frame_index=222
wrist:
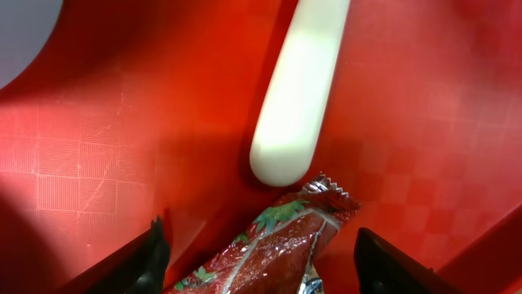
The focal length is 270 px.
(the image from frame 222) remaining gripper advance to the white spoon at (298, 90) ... 14 mm.
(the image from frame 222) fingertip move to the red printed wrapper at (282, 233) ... 8 mm right; 7 mm up; 3 mm back.
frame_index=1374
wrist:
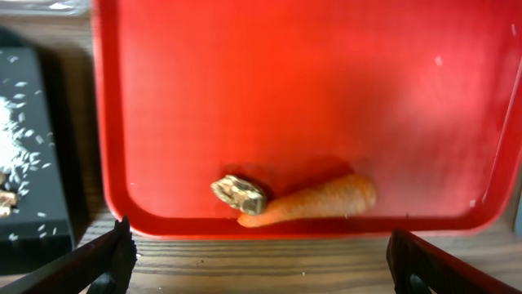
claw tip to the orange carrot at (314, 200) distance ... 156 mm.
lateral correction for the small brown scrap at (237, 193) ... 21 mm left.
